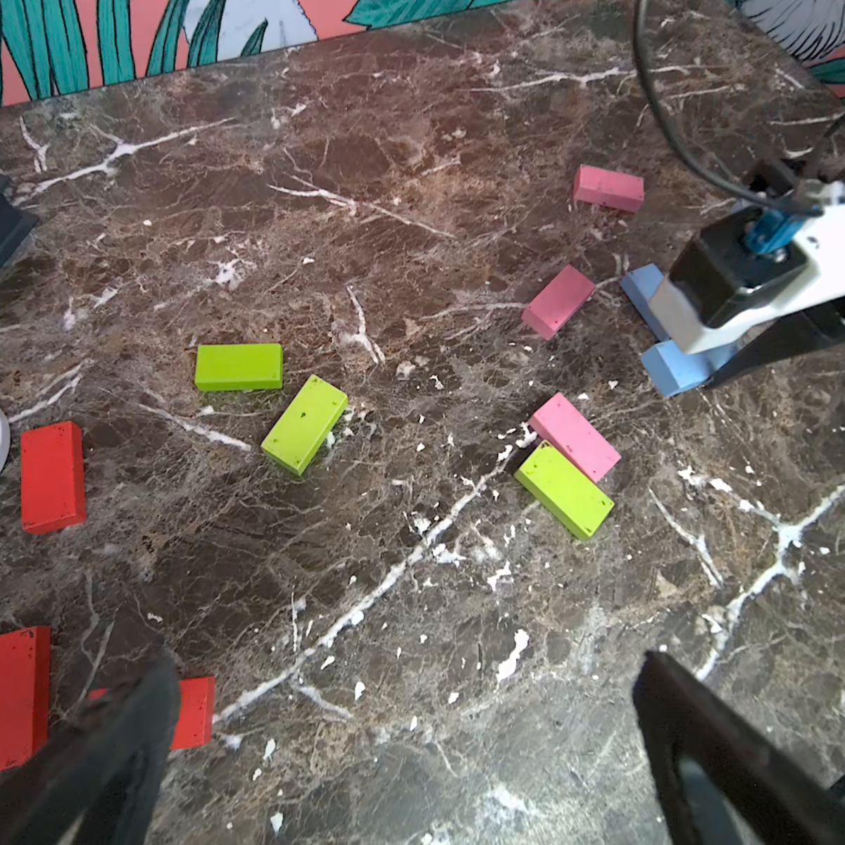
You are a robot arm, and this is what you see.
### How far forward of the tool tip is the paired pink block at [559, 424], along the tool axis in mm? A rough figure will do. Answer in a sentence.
I'd say 233 millimeters.

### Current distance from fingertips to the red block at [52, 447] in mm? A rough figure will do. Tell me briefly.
My estimate: 302 millimeters.

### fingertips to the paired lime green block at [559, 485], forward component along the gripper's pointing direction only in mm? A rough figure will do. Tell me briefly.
Roughly 199 millimeters ahead of the tips.

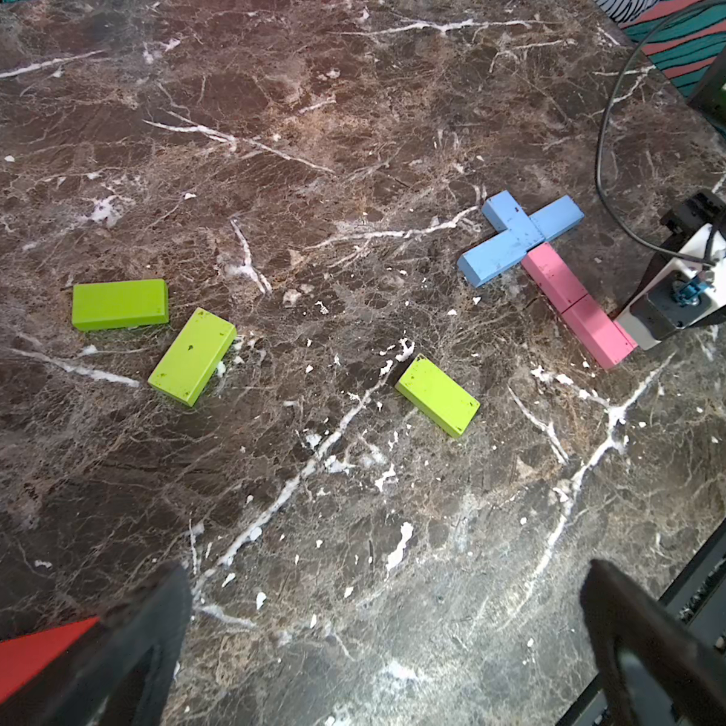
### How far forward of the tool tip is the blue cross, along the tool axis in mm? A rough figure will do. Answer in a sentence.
I'd say 333 millimeters.

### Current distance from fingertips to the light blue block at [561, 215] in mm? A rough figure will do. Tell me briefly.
My estimate: 403 millimeters.

